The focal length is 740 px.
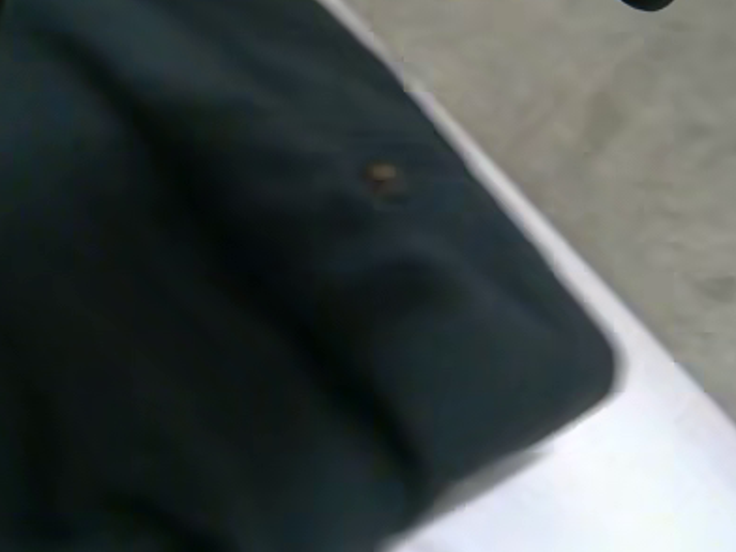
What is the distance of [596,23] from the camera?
70.0cm

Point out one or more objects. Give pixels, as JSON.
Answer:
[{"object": "small button", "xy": [380, 177]}]

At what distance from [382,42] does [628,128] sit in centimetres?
28.1

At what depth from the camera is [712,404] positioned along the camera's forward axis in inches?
25.72

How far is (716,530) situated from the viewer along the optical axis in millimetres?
426

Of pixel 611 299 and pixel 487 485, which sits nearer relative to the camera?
pixel 487 485

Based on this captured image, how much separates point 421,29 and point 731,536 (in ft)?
1.834

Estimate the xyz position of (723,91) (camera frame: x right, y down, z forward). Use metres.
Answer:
(0.304, -0.160, 0.651)

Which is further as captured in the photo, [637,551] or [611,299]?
[611,299]

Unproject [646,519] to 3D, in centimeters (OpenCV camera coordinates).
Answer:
(13.1, 11.5, 36.8)

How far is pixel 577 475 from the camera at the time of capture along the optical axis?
347 mm

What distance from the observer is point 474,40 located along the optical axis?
29.89 inches

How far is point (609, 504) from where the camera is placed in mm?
348

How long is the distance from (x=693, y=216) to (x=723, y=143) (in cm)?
6.7

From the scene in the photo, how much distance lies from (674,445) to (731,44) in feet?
1.194

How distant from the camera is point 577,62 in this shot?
2.330ft

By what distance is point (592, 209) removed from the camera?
0.709 m

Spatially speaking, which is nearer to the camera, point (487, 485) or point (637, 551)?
point (487, 485)
